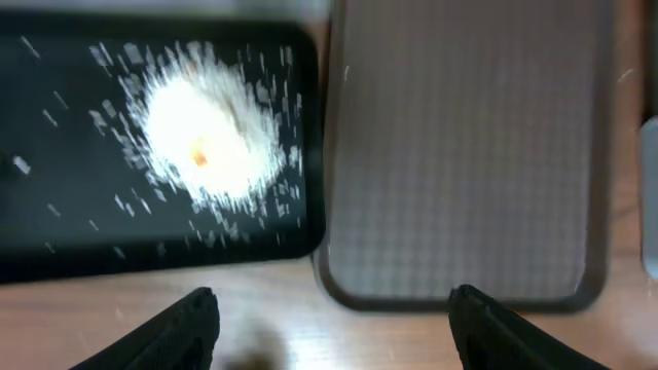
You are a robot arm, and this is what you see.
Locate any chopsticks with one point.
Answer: Not in view
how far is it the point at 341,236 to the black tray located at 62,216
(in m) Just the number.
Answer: 0.219
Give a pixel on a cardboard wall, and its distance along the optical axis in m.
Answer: Can't see any cardboard wall
